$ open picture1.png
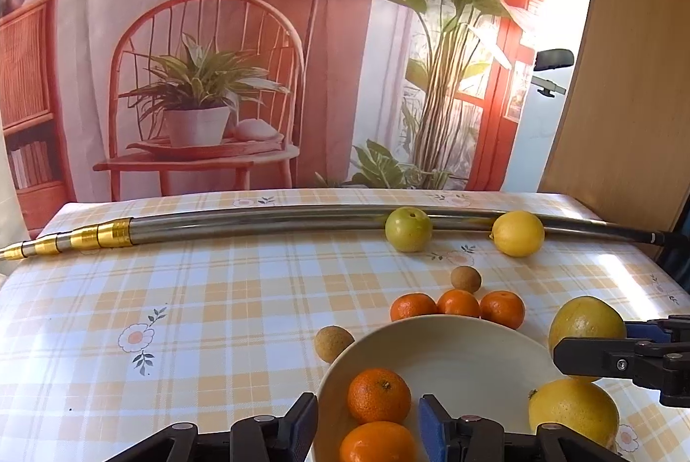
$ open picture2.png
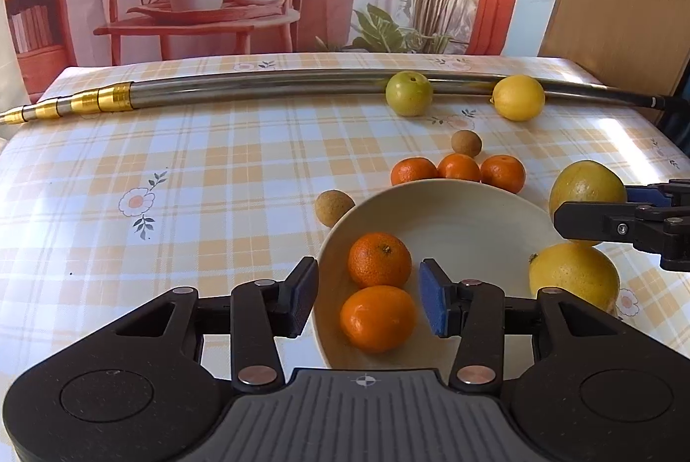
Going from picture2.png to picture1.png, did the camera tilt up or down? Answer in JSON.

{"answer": "up"}

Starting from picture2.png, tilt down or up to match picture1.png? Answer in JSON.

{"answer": "up"}

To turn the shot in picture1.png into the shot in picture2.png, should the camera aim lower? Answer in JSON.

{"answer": "yes"}

